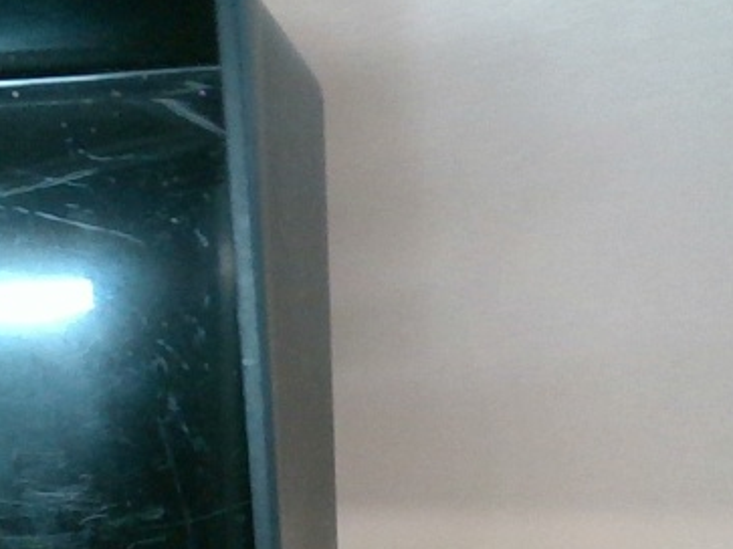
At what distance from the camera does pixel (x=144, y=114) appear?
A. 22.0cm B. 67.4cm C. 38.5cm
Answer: A
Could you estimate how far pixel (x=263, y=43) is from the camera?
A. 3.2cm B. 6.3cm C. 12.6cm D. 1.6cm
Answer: C
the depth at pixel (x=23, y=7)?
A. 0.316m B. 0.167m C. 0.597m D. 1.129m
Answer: B
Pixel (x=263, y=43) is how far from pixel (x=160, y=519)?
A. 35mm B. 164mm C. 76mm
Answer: B
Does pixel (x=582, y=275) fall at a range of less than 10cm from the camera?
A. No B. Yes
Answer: A
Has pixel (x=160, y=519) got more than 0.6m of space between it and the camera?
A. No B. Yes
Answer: A
